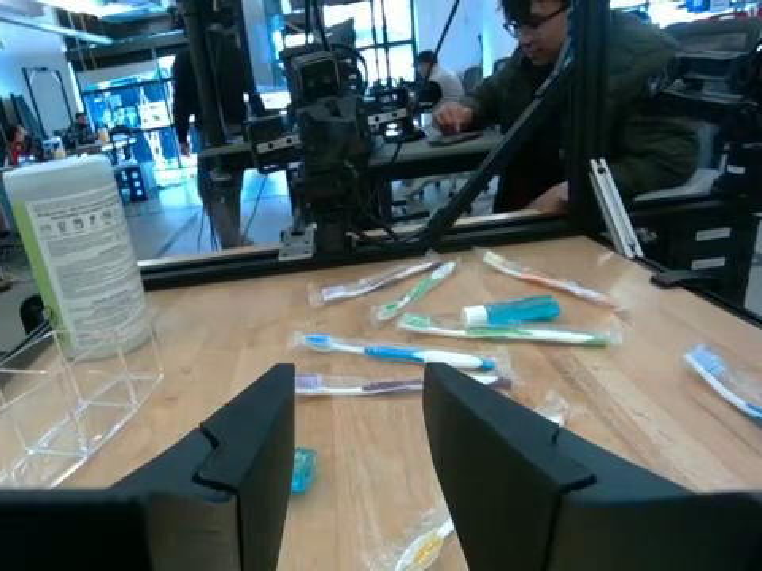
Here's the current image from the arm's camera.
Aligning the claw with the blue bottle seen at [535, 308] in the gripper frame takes 209 millimeters right and 131 millimeters down.
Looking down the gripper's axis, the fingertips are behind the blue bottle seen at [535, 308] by 368 millimeters.
